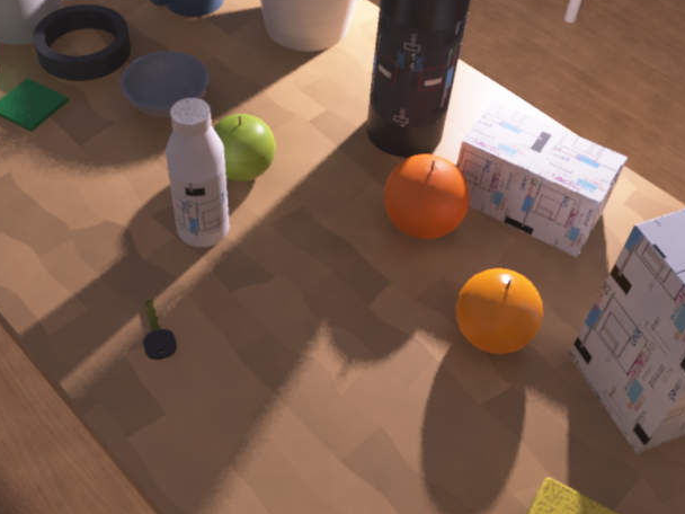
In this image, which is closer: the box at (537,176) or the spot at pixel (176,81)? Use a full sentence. In the comparison between the box at (537,176) and the spot at pixel (176,81), the closer to the camera is the box at (537,176).
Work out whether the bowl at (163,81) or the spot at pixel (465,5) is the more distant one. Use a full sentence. From the camera's viewpoint, the farther of the bowl at (163,81) and the spot at pixel (465,5) is the bowl at (163,81).
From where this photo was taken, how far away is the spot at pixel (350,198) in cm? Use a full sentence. In camera coordinates, the spot at pixel (350,198) has a depth of 77.9 cm.
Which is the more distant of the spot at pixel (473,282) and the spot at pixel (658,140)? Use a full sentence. For the spot at pixel (473,282) versus the spot at pixel (658,140), the deeper object is the spot at pixel (658,140).
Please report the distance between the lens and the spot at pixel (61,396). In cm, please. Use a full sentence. The camera's distance to the spot at pixel (61,396) comes out to 65.9 cm.
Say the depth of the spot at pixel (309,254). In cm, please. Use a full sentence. In camera coordinates, the spot at pixel (309,254) has a depth of 73.7 cm.
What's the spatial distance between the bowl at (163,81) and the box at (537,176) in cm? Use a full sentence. A string stretched from the bowl at (163,81) to the box at (537,176) would measure 39.1 cm.
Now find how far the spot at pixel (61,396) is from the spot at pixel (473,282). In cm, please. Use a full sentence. distance from the spot at pixel (473,282) to the spot at pixel (61,396) is roughly 33.5 cm
